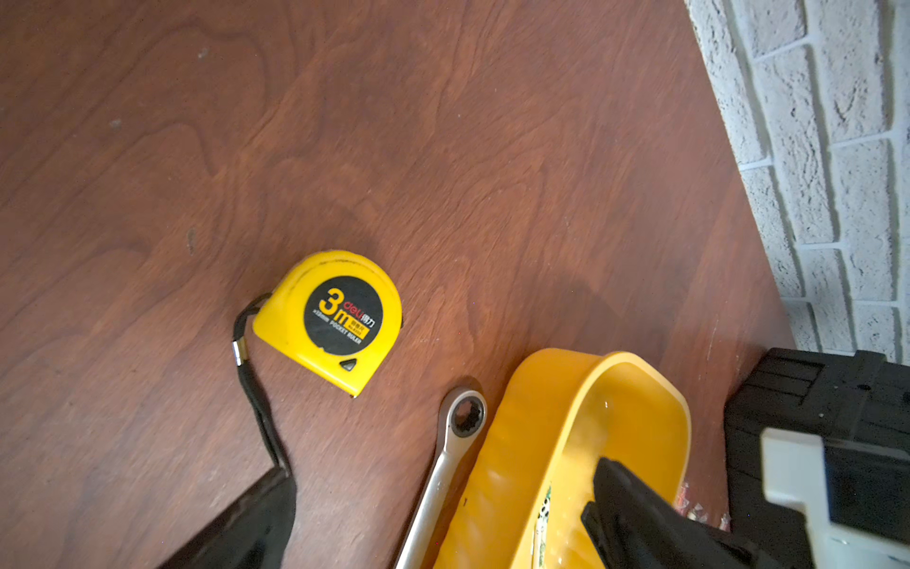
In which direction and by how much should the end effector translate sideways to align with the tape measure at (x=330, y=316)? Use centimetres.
5 centimetres to the left
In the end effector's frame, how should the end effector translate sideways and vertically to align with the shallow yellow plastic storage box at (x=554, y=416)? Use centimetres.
6 centimetres to the right, 5 centimetres down
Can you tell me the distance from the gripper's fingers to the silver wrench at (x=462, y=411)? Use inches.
5 inches
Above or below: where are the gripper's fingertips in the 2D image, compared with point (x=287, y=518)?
above
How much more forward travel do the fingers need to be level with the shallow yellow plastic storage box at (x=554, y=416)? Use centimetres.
6 centimetres
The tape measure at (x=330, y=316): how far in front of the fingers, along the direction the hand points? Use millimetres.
59 millimetres
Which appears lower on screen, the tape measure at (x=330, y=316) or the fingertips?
the fingertips
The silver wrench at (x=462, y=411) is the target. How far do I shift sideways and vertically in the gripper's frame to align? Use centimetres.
1 centimetre to the right, 8 centimetres down
